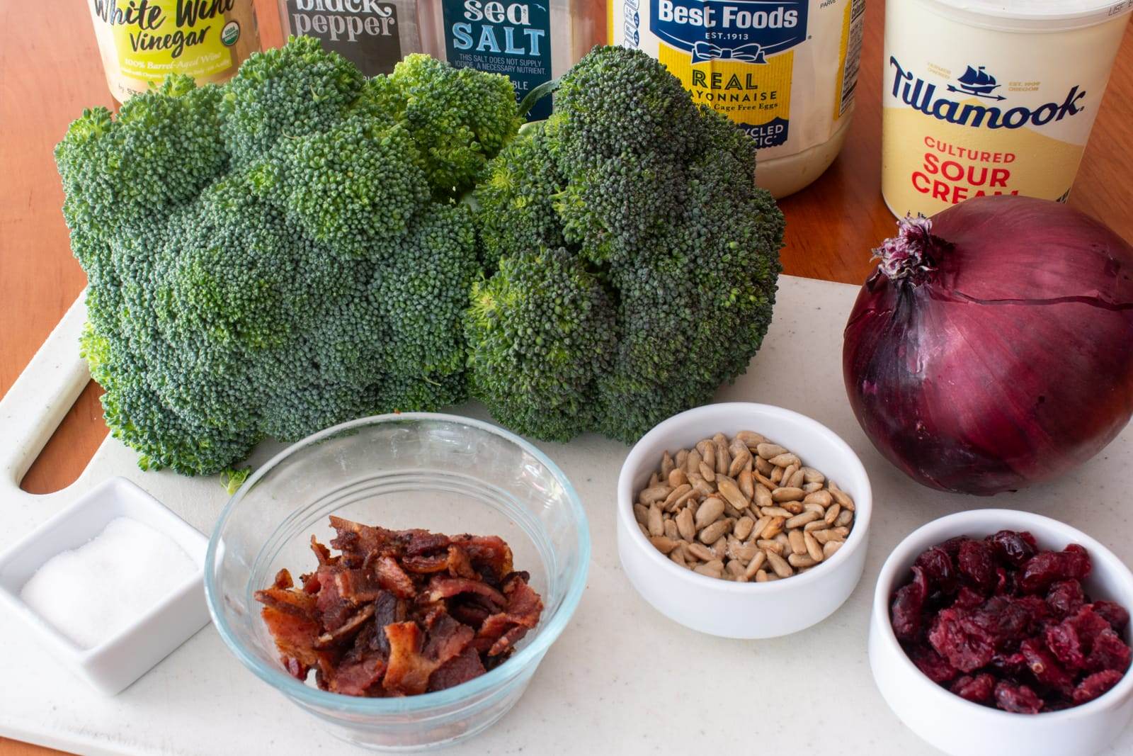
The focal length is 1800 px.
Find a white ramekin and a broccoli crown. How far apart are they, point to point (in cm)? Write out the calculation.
White ramekin: pixel (729, 595), depth ≈ 55.6 cm
Broccoli crown: pixel (277, 249), depth ≈ 59.8 cm
Offset across the image ≈ 18.4 cm
Depth offset = 59.8 − 55.6 = 4.2 cm
Total distance = √(offset across the image² + depth offset²) = √(18.4² + 4.2²) = 18.9 cm
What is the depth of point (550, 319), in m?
0.598
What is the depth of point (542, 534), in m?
0.593
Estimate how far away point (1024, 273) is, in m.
0.573
